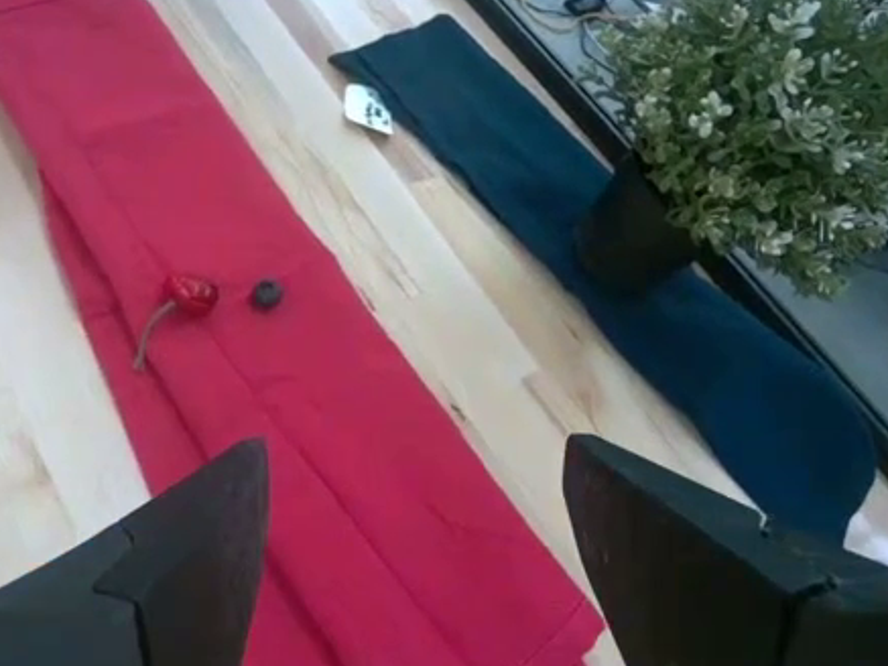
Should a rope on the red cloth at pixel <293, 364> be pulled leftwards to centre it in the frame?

No.

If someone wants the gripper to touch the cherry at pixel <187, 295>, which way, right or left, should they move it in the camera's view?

Left.

